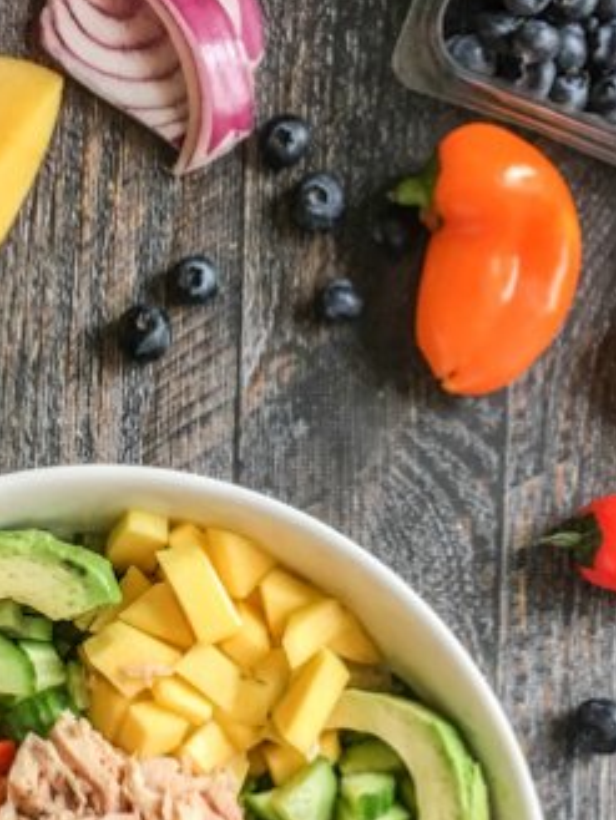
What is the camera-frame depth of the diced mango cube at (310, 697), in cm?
61.8
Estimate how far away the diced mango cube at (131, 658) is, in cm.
62.1
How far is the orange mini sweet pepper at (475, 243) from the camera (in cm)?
66.5
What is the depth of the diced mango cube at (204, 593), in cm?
61.8
